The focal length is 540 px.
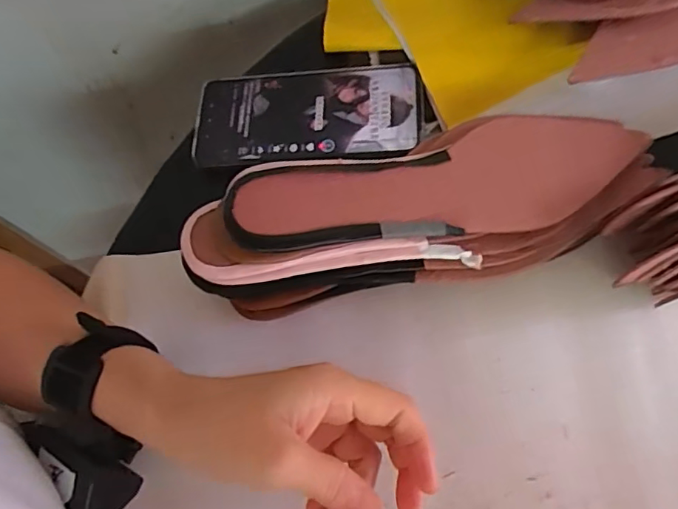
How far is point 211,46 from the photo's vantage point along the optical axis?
53.5 cm

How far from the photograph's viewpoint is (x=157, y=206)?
0.377 metres

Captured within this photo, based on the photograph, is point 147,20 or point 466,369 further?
point 147,20

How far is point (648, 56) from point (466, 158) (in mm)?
140

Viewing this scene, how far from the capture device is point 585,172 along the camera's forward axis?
1.022 ft

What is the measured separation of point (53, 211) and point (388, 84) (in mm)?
502

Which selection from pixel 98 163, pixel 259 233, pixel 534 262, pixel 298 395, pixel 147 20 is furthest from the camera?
pixel 98 163

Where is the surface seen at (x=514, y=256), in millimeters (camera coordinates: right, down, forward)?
(100, 1, 305)

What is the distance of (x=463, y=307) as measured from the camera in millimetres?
316

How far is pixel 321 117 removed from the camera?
38.0cm

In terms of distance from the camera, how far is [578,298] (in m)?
0.313

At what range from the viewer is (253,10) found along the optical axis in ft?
1.650

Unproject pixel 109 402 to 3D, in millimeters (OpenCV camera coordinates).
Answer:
(-113, 73, 264)

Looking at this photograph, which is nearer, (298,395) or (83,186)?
(298,395)

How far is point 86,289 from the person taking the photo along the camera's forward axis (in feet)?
1.120

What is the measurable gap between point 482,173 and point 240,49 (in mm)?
342

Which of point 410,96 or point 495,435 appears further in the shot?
point 410,96

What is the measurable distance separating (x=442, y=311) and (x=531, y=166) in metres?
0.099

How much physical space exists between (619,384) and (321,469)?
0.592 ft

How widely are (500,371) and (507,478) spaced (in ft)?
0.189

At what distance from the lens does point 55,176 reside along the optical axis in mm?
652

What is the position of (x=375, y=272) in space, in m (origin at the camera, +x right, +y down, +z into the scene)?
(0.021, 0.010, 0.307)

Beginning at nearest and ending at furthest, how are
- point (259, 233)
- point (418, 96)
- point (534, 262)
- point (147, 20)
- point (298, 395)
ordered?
point (298, 395)
point (259, 233)
point (534, 262)
point (418, 96)
point (147, 20)
